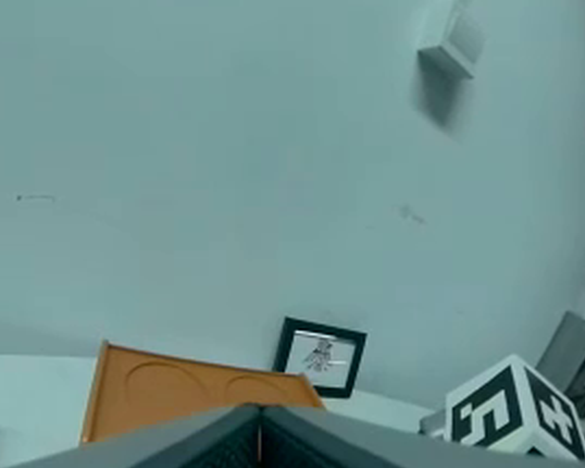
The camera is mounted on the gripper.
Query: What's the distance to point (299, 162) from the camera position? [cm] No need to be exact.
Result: 42 centimetres, roughly.
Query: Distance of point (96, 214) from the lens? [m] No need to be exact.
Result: That's 0.33 metres.
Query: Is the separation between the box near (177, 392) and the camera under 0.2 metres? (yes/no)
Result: No
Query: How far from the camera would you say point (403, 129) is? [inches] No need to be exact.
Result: 19 inches, roughly.
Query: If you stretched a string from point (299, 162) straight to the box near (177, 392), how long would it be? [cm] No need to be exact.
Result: Estimated: 31 centimetres.
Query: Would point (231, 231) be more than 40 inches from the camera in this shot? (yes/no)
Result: No
